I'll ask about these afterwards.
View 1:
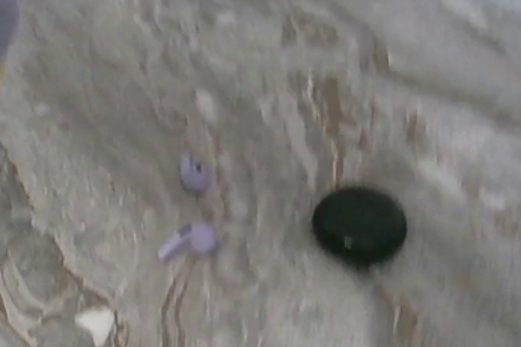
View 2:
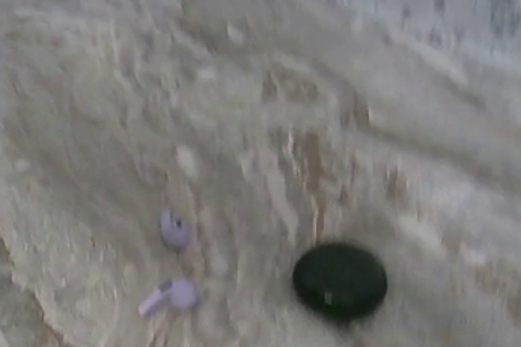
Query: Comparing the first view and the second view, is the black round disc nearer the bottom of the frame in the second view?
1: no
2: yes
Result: 2
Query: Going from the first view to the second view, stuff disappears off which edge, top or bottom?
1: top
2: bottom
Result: 2
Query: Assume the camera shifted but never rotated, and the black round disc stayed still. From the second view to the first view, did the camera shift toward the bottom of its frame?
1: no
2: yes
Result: 2
